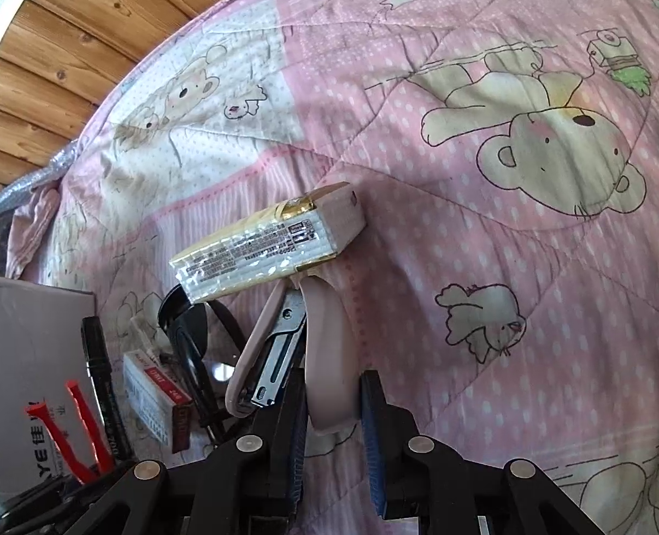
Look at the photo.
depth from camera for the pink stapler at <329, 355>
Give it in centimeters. Maybe 11.4 cm.
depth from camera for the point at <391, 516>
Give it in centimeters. Maybe 6.3 cm.
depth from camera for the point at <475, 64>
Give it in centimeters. Maybe 15.0 cm.
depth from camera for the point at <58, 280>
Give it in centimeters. Maybe 33.2 cm.
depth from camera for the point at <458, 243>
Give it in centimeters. Maybe 13.9 cm.
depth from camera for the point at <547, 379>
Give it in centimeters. Maybe 11.0 cm.
